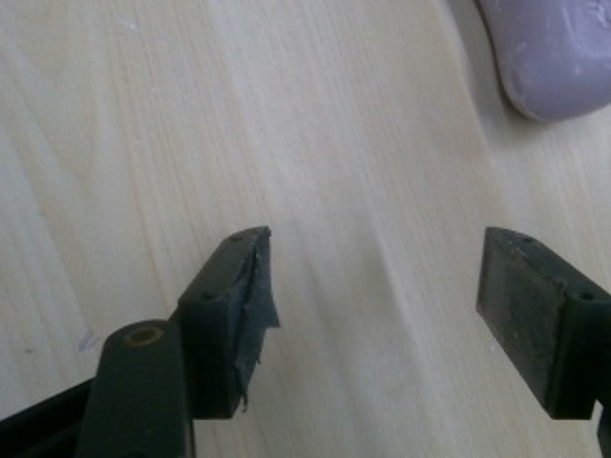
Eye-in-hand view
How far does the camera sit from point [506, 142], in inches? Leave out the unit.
6.1
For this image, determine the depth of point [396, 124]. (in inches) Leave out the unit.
5.7
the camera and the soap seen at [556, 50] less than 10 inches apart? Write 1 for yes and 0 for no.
1
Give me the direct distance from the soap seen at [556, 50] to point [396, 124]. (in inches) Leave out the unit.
2.3
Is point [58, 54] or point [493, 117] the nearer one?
point [58, 54]
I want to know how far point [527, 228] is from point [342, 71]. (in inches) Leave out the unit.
3.6
